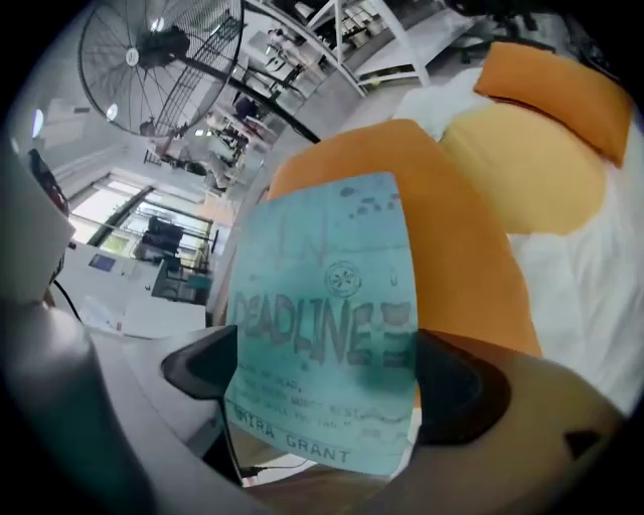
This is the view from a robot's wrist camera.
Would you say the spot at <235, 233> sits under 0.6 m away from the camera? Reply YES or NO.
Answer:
NO
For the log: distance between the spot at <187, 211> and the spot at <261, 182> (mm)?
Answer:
4748 mm
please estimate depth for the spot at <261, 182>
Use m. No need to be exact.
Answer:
1.09 m
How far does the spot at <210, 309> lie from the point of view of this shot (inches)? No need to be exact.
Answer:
65 in
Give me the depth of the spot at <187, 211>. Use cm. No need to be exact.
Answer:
376 cm
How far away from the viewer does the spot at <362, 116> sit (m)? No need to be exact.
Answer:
0.83 m
